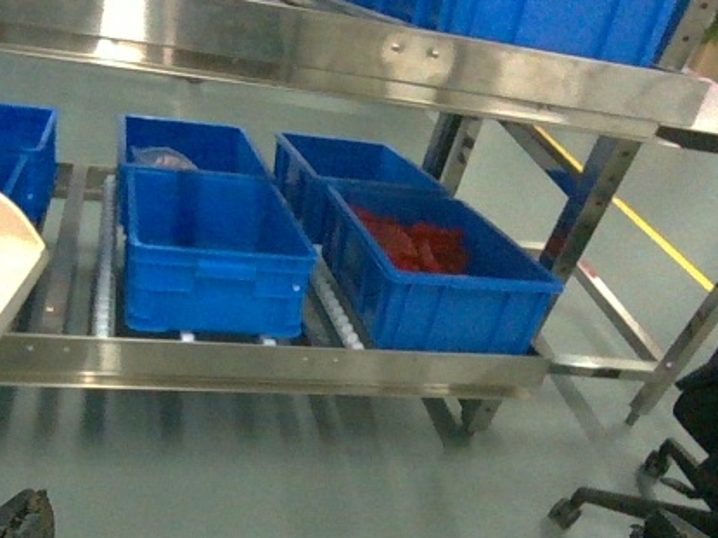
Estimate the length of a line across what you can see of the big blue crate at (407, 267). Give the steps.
Real size: about 49.3 cm
Edge pixels: (328, 263), (553, 276)
Size in the image = sqrt((553 - 328)^2 + (276 - 263)^2) = 225 px
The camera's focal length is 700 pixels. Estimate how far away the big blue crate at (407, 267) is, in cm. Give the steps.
Distance from the camera = focal length * real size / size in the image = 700 * 49.3 / 225 = 153.4 cm
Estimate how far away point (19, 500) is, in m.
0.094
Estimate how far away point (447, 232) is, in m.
1.708
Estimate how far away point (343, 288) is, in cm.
158.9
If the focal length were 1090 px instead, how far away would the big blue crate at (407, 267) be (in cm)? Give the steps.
Distance from the camera = focal length * real size / size in the image = 1090 * 49.3 / 225 = 238.8 cm
